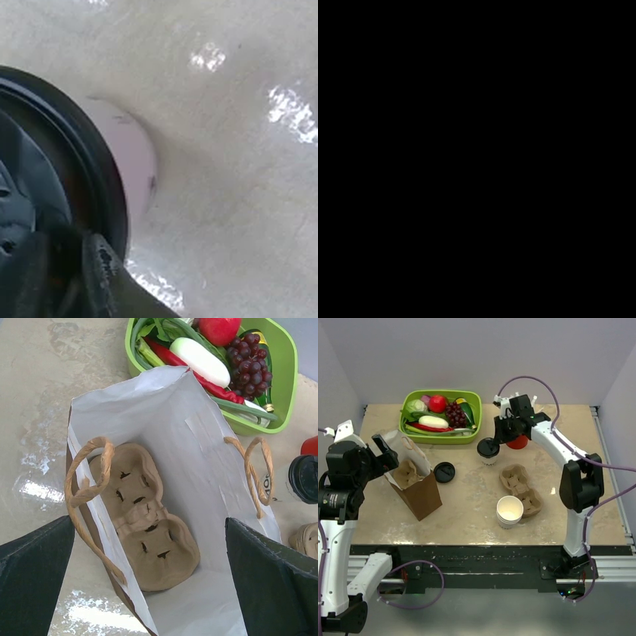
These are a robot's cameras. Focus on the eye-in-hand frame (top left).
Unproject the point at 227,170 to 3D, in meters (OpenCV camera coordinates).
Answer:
(0.030, 0.005, 0.266)

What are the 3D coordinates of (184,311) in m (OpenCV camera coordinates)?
(0.012, 0.072, 0.276)

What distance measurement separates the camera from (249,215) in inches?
10.54

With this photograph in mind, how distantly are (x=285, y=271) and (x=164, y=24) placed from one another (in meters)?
0.123

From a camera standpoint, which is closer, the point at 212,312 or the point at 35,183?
the point at 35,183

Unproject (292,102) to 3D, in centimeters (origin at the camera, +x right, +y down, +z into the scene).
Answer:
(5.6, -2.4, 26.0)

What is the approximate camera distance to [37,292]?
0.333 feet

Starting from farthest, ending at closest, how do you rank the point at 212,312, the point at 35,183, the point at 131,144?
the point at 212,312 > the point at 131,144 > the point at 35,183

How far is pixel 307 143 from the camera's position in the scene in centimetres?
26.1

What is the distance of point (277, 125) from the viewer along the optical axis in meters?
0.262

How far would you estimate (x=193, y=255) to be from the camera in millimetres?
273

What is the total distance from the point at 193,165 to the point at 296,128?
0.047 meters

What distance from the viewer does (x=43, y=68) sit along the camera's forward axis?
27.0 centimetres

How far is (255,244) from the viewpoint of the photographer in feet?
0.883

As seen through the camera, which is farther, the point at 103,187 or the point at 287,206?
the point at 287,206

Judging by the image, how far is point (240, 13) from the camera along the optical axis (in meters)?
0.258

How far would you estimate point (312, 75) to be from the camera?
0.845 ft

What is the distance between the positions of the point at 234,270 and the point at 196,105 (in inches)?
3.03

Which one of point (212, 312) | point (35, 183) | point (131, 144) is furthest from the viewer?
point (212, 312)

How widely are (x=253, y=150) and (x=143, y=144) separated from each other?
4.8 centimetres

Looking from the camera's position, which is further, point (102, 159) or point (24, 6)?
point (24, 6)

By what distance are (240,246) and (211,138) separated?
0.166 ft

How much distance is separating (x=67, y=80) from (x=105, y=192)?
0.434ft
